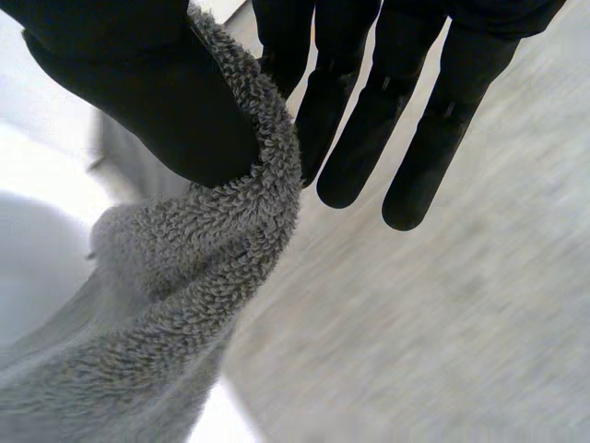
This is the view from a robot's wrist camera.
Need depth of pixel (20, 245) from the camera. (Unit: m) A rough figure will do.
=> Around 0.48 metres.
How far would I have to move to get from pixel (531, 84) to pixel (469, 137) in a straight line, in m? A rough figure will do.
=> Around 0.12 metres.
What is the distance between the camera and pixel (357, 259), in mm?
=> Around 587 millimetres.
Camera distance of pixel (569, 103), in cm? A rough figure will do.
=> Around 53 centimetres.
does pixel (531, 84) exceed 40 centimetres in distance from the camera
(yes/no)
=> Yes.
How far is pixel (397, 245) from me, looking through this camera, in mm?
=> Around 569 millimetres.
